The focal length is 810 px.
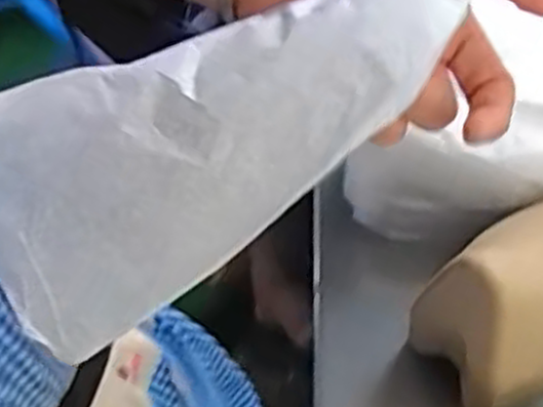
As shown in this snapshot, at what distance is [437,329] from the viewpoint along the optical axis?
49.4 cm

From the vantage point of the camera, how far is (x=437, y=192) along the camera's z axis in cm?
54.0

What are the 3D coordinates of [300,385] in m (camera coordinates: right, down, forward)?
(0.038, 0.238, 1.055)

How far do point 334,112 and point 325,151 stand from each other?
0.040 ft

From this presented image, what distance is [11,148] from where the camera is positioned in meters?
0.246

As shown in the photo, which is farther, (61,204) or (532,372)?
(532,372)

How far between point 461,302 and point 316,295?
0.162 m

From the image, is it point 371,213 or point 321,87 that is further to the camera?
point 371,213

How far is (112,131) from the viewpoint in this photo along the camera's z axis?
242 mm

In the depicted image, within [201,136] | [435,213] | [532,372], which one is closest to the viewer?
[201,136]

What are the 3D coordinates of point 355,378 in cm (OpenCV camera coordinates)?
(5.8, 12.1, 55.4)

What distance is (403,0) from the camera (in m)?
0.251

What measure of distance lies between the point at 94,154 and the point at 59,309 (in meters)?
0.047

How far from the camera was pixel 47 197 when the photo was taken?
241 millimetres

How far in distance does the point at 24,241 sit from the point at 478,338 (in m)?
0.293

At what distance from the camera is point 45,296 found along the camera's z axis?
0.791 feet

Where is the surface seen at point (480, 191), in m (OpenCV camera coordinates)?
(0.140, -0.008, 0.535)

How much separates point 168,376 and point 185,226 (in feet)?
0.713

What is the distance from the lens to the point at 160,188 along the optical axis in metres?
0.238

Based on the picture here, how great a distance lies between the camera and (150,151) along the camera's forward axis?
24.0cm

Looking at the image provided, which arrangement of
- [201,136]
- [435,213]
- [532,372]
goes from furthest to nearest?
[435,213] → [532,372] → [201,136]
